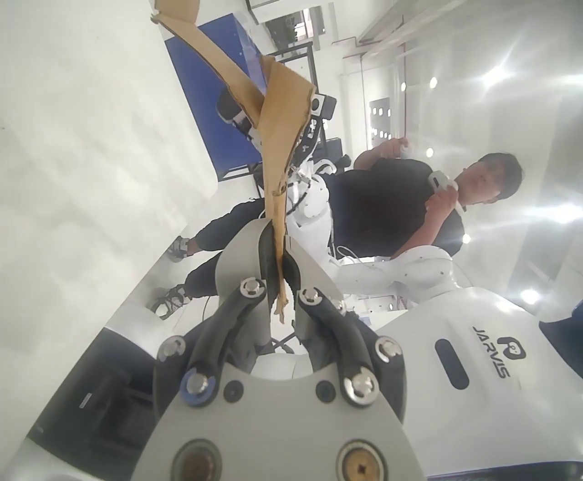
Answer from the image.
farther target (pixel (498, 102), pixel (75, 303))	pixel (498, 102)
pixel (496, 90) camera depth	346 cm
estimated depth of pixel (330, 65)	626 cm
